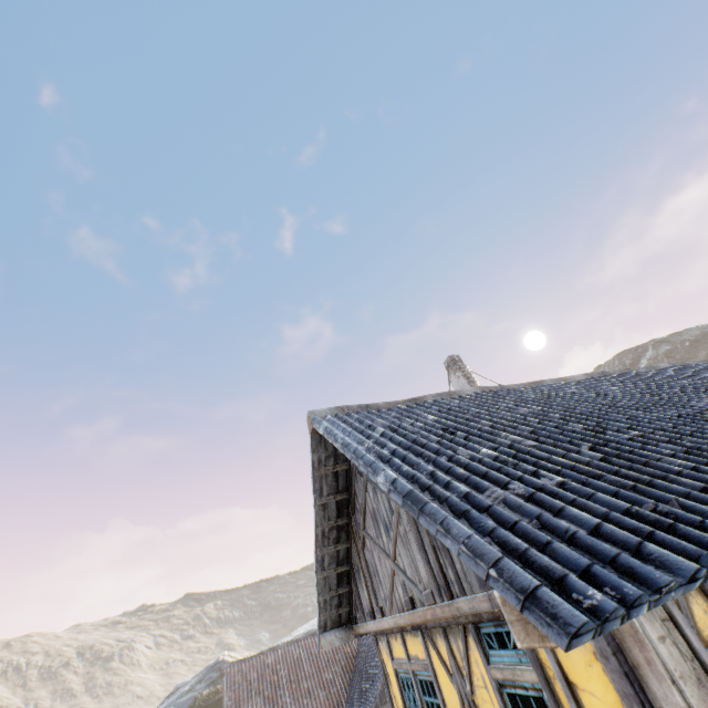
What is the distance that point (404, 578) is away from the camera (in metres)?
4.39

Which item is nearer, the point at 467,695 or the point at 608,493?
the point at 608,493

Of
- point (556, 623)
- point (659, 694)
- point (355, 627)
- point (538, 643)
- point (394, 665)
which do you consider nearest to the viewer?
point (556, 623)

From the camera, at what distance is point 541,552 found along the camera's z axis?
2029 mm

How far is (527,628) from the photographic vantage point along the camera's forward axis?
1.71 metres

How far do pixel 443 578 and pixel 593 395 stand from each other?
4.26 meters

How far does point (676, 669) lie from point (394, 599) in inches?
135

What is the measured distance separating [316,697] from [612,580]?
2176cm

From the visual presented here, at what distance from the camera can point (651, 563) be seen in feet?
6.04

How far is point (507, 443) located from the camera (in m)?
3.81

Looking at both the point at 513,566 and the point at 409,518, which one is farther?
the point at 409,518

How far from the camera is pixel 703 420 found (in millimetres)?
4152

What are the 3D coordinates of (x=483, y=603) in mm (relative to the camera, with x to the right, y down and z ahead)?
(1080, 2073, 2941)

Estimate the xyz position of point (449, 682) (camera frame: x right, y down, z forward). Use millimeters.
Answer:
(1114, 3818, 4121)

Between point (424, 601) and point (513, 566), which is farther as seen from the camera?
point (424, 601)

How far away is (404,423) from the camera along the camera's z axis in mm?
5125

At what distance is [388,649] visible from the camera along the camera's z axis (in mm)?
5727

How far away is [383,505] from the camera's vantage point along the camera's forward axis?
16.1 ft

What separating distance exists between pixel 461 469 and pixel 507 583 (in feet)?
4.48

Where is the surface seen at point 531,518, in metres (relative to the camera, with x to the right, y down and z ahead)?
(1.17, 1.09, 2.34)

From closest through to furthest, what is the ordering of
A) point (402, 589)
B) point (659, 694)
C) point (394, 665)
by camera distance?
point (659, 694) → point (402, 589) → point (394, 665)

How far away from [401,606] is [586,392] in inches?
184

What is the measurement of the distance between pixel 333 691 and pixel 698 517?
2168cm
